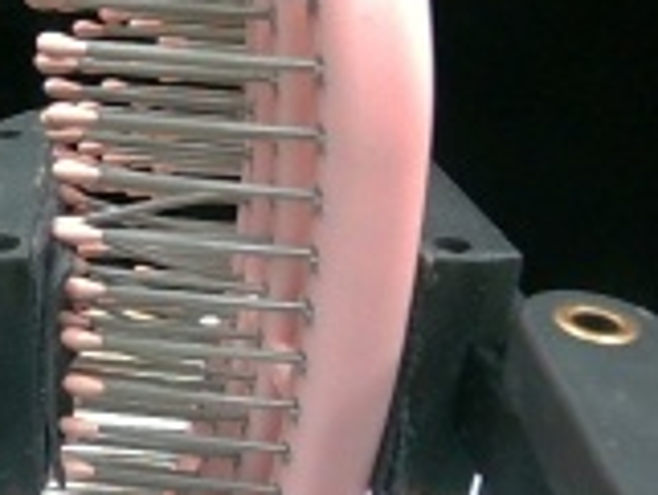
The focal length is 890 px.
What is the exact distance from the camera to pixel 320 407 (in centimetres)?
8.5

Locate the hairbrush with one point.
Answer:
[324, 198]

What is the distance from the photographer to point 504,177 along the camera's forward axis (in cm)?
121.6

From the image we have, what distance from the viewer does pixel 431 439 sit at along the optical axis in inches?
3.71

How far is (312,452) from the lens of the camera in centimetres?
8.7

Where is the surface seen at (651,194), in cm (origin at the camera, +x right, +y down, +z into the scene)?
(36.9, -6.4, 115.2)

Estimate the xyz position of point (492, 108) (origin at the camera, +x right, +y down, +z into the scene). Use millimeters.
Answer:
(198, -176, 1186)

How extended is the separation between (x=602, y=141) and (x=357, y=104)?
44.19 inches

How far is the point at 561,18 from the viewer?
1.11m

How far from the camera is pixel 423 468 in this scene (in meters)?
0.10

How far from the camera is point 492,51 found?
3.798ft

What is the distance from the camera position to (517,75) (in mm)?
1157
